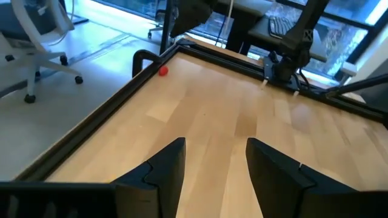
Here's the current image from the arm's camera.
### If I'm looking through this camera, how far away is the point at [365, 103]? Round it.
65 centimeters

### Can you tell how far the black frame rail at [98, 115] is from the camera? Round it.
36 centimeters

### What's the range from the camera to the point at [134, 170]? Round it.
7 centimeters

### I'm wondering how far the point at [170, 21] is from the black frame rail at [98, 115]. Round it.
200 centimeters

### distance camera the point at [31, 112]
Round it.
140 centimeters

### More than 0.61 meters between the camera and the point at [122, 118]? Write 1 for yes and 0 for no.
0

